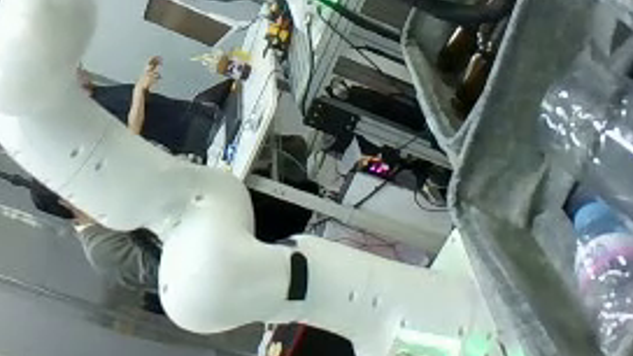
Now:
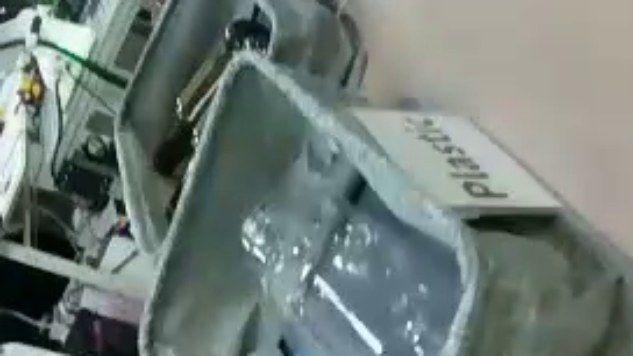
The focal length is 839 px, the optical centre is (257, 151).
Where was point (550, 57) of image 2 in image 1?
out of view
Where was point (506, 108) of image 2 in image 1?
out of view
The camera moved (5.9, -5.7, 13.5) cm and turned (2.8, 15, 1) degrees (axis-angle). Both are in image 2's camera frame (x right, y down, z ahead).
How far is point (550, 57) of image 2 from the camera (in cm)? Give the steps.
Same point in image 1: out of view, so can't triangulate
Depth by eye ≈ 43.3 cm
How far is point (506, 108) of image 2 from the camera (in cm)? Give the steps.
Same point in image 1: out of view, so can't triangulate
Depth by eye ≈ 45.3 cm
